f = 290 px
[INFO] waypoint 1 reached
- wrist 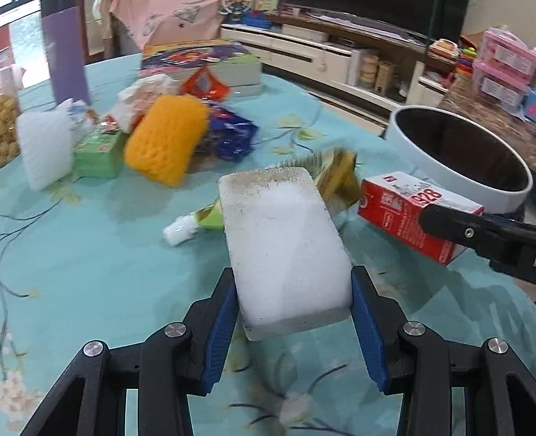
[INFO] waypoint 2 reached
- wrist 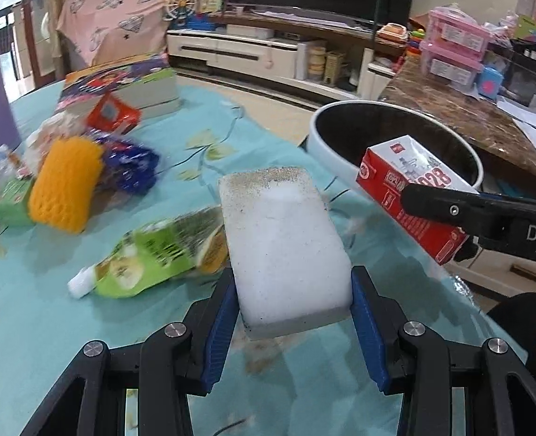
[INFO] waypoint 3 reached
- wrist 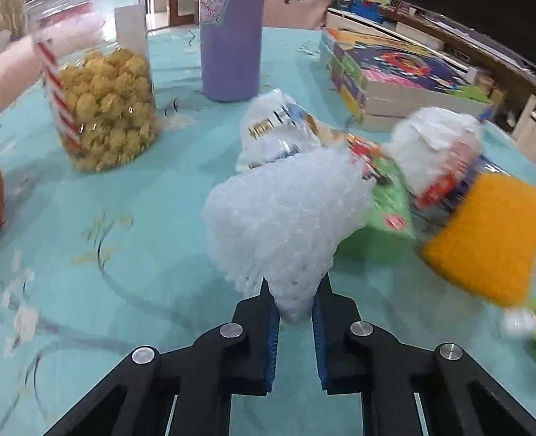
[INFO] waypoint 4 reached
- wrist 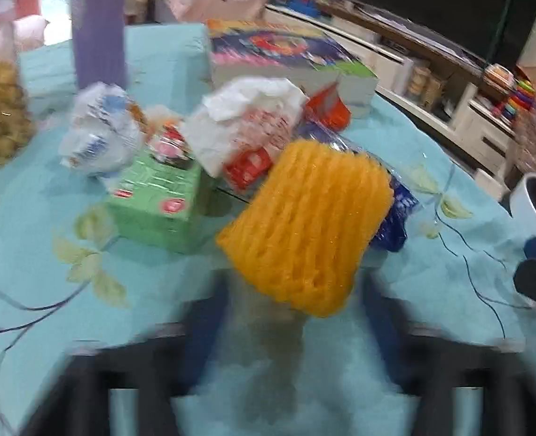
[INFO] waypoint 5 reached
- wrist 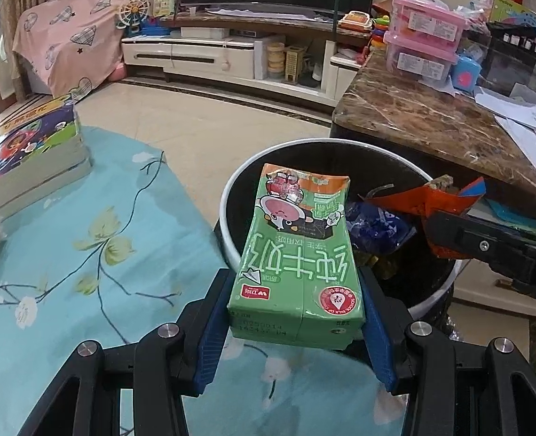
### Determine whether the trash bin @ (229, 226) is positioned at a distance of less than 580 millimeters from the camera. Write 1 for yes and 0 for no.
1

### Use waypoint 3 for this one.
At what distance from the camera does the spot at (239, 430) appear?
About 116 millimeters

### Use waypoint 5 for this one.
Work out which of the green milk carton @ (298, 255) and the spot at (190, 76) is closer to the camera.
The green milk carton @ (298, 255)

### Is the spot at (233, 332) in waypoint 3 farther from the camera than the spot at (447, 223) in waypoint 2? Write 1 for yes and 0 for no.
0

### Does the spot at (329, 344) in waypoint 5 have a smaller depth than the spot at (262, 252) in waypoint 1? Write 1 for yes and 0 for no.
1

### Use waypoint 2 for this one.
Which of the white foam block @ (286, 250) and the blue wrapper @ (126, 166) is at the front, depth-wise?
The white foam block

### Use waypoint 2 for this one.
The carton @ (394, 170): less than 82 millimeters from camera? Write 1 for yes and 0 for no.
0

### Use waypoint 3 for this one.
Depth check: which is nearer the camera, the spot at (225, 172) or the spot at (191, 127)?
The spot at (225, 172)

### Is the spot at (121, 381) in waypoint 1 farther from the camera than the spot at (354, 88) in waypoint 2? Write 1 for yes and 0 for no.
0

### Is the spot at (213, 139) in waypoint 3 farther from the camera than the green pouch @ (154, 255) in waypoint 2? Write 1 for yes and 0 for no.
1

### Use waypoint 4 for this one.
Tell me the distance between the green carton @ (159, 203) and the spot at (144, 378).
About 99 millimeters

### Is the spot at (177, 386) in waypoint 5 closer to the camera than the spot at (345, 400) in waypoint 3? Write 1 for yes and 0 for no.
1

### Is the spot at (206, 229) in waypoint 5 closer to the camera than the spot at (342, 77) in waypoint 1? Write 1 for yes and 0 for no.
1

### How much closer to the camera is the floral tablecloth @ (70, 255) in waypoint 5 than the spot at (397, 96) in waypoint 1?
1132 millimeters

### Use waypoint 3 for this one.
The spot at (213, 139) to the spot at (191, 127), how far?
About 31 millimeters

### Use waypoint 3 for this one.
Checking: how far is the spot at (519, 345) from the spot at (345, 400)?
About 138 millimeters

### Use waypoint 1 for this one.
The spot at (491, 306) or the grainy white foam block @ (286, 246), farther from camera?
The spot at (491, 306)

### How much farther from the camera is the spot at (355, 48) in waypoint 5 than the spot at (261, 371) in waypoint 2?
943 millimeters

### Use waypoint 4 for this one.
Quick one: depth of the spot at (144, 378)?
About 61 millimeters

